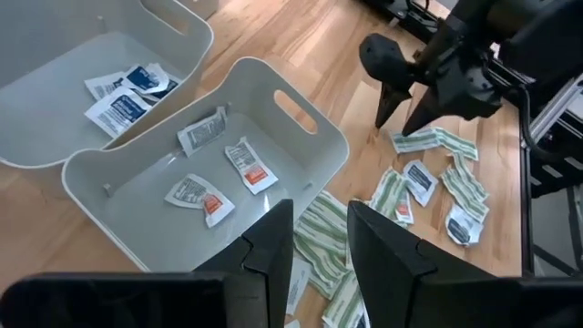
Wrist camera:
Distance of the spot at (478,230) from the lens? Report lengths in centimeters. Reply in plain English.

The estimated depth of the spot at (478,230) from the camera is 39.7 cm.

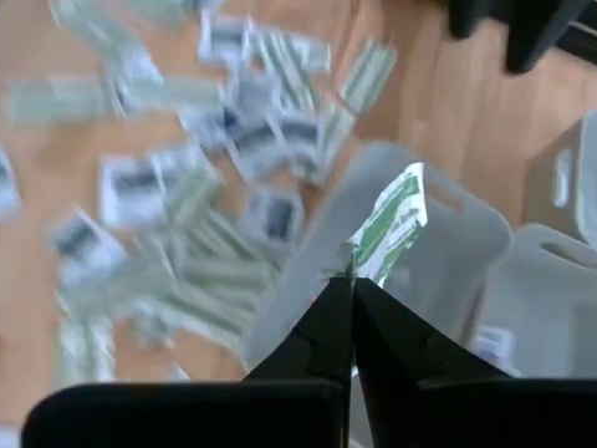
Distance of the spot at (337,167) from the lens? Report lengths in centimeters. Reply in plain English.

The estimated depth of the spot at (337,167) from the camera is 37.8 cm.

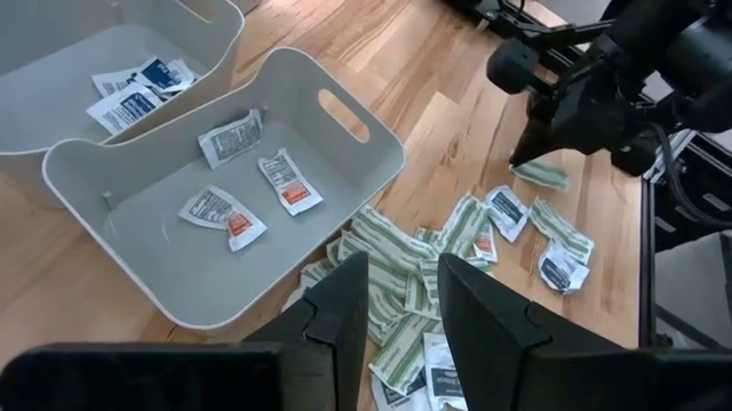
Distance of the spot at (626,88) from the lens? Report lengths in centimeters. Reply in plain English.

The estimated depth of the spot at (626,88) from the camera is 32.9 cm.

